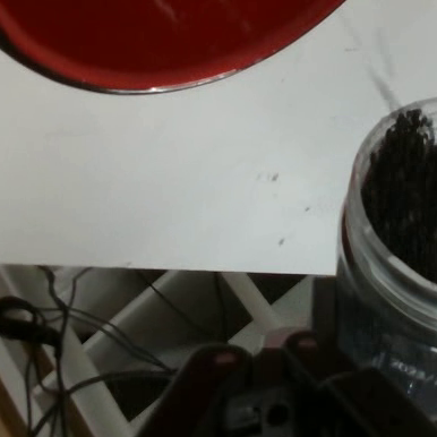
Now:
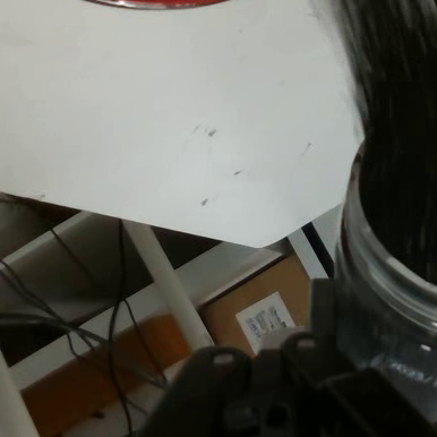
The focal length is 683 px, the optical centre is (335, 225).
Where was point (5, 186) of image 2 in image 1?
[89, 262]
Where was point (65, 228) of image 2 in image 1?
[162, 282]
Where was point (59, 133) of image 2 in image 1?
[131, 205]
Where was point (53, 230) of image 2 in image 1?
[153, 285]
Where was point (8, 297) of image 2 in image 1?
[121, 354]
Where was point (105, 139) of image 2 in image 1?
[175, 203]
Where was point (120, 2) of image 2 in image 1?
[152, 89]
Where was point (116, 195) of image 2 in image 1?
[195, 251]
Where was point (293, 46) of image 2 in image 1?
[336, 82]
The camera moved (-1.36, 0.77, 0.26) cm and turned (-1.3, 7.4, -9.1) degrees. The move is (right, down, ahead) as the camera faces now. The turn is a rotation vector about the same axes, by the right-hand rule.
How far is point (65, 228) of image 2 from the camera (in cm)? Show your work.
Same point in image 1: (162, 282)
Lens distortion: small
Corrected for the turn = (162, 282) rotated by (1.3, -7.4, 9.1) degrees = (59, 232)
Disparity in x = 59 − 65 = -6 px, too small to triangulate
Depth ≈ 134.2 cm
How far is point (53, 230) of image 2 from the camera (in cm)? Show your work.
Same point in image 1: (153, 285)
Lens distortion: small
Corrected for the turn = (153, 285) rotated by (1.3, -7.4, 9.1) degrees = (49, 234)
Disparity in x = 49 − 53 = -4 px, too small to triangulate
Depth ≈ 134.1 cm
